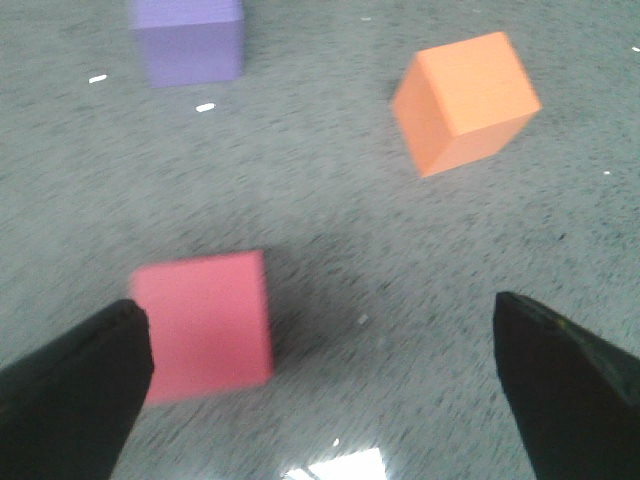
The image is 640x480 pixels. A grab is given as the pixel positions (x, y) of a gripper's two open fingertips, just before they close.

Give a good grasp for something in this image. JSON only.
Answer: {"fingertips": [[402, 62], [473, 169]]}

